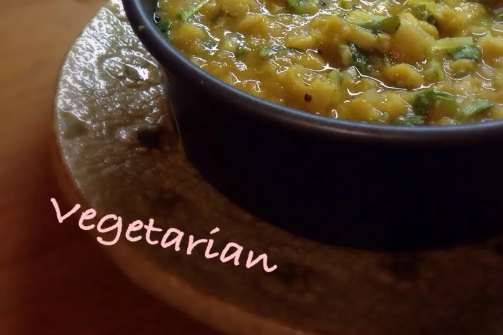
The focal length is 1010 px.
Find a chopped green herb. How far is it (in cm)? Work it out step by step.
Location: (381, 24)
Edge pixels: (358, 25), (400, 22)
Span in the image = √((400 - 358)² + (25 - 22)²) = 42 px
True span ≈ 1.5 cm
Distance from the camera = focal length · true span / span in the image = 1010 · 1.5 / 42 = 36.1 cm
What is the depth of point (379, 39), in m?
0.35
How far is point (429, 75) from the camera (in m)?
0.34
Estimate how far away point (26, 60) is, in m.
0.40
